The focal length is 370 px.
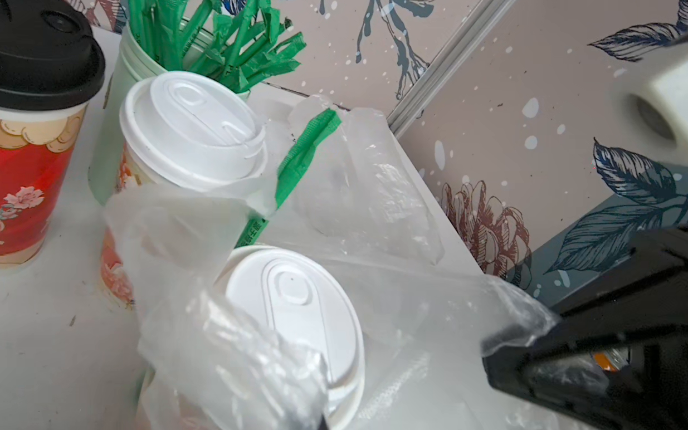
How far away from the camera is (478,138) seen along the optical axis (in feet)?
2.72

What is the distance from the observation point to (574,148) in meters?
0.70

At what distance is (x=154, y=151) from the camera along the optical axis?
183mm

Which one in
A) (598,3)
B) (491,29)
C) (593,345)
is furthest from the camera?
(491,29)

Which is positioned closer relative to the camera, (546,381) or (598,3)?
(546,381)

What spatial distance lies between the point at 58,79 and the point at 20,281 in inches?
6.85

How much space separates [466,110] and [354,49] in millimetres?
277

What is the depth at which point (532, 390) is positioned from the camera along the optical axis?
6.37 inches

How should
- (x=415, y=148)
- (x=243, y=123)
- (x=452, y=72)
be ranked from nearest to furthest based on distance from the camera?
(x=243, y=123), (x=452, y=72), (x=415, y=148)

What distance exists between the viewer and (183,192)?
193 millimetres

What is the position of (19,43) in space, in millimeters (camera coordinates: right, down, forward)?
(-150, -74, 155)

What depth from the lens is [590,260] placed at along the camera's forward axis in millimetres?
674

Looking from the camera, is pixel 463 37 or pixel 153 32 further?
pixel 463 37

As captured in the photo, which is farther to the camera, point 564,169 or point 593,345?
point 564,169

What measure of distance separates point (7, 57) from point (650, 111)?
25.0 centimetres

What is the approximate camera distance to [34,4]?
0.17m

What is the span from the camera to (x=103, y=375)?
25.5 centimetres

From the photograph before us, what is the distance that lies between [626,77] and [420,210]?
19.84 inches

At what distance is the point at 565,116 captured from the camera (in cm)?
71.1

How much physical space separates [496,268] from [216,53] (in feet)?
2.19

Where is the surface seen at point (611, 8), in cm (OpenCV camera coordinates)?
(43.2, -31.7, 67.2)

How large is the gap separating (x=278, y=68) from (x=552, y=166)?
1.976ft

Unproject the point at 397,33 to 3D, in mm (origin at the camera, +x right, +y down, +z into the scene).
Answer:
(105, -354, 798)
